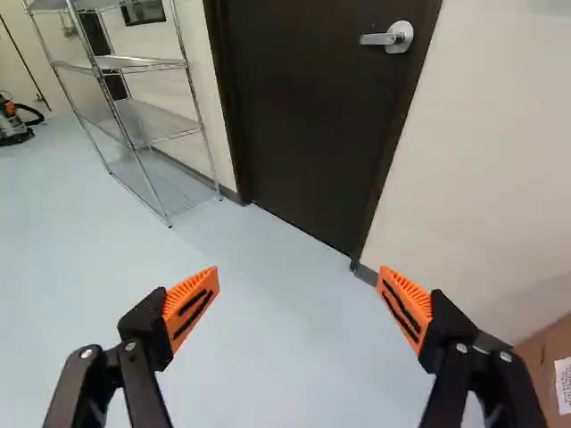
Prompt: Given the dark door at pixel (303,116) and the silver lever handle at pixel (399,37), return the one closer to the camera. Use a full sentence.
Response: Of the two, the dark door at pixel (303,116) and the silver lever handle at pixel (399,37), the one nearest the camera is the silver lever handle.

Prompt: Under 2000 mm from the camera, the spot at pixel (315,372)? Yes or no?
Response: Yes.

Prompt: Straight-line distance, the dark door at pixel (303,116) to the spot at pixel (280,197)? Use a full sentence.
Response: A straight line from the dark door at pixel (303,116) to the spot at pixel (280,197) would be 557 mm long.

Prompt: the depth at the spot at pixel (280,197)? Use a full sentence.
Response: Looking through the camera, the spot at pixel (280,197) is about 1414 mm away.

